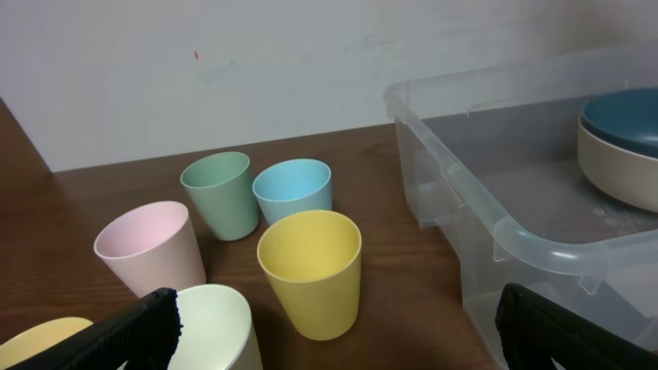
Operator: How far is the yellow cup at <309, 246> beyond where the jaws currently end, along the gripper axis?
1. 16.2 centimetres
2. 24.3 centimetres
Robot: 1. 16.2 centimetres
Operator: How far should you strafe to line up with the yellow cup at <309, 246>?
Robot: Left: 1.8 centimetres
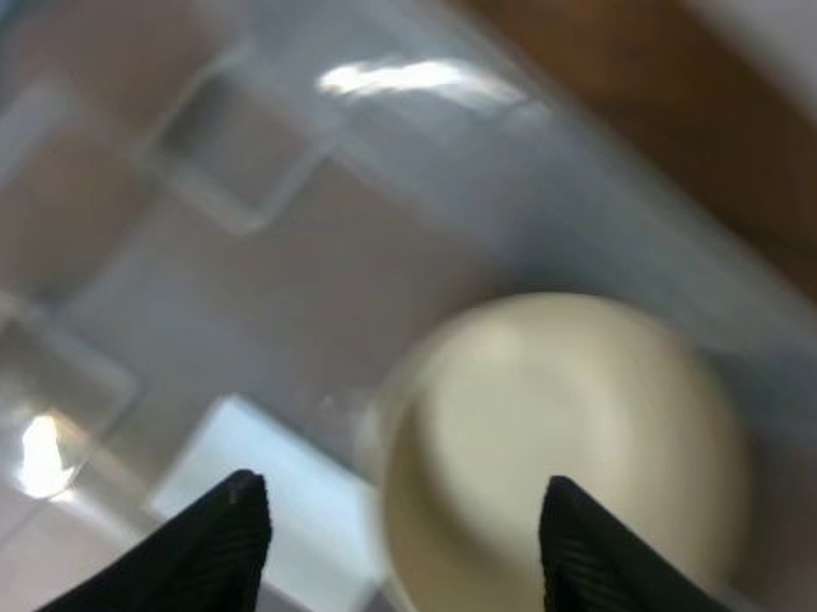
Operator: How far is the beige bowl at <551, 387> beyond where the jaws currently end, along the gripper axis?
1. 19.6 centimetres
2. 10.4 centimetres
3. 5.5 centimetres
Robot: 1. 19.6 centimetres
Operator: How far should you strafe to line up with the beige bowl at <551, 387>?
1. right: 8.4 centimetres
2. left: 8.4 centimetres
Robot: 1. right: 8.4 centimetres
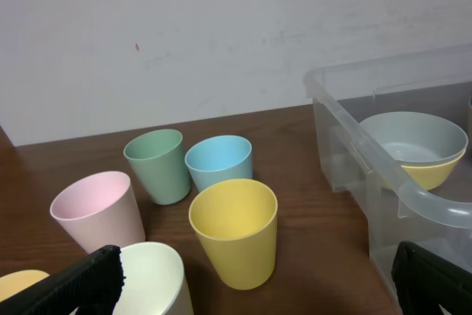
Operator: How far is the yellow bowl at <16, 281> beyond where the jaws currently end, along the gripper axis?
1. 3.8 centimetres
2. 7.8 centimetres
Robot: 2. 7.8 centimetres
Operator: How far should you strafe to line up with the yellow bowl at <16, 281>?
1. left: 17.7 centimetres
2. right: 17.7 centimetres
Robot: 1. left: 17.7 centimetres
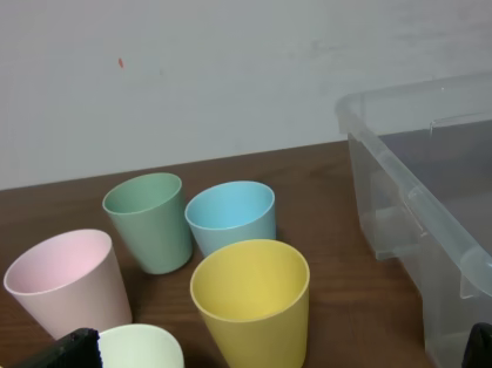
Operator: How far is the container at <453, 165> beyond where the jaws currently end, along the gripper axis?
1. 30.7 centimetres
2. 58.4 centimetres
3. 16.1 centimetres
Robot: 1. 30.7 centimetres
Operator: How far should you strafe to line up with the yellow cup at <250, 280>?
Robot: Left: 1.8 centimetres
